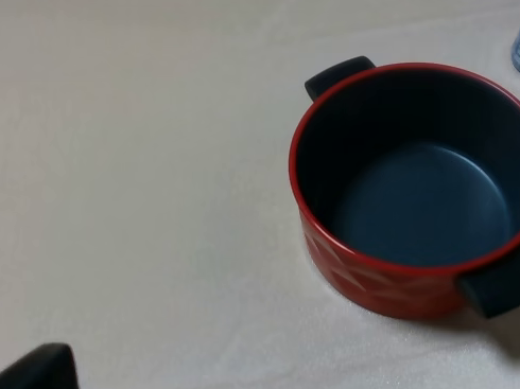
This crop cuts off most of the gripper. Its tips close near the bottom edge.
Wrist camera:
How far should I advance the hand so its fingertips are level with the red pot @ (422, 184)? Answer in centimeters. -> Around 30.0 cm forward.
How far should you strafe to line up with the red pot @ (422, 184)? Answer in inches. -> About 3.0 in right.
